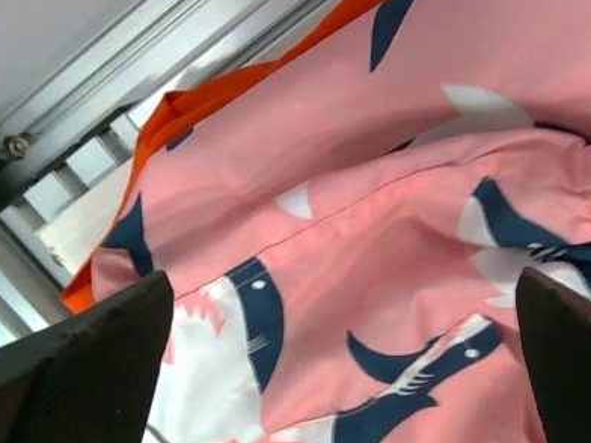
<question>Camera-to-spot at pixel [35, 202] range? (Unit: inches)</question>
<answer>11.9</answer>
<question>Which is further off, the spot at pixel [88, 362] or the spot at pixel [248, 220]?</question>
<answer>spot at pixel [248, 220]</answer>
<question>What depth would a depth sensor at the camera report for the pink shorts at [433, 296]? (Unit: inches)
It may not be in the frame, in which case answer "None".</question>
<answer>7.5</answer>
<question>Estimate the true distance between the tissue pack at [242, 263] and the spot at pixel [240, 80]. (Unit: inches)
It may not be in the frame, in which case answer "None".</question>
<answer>None</answer>
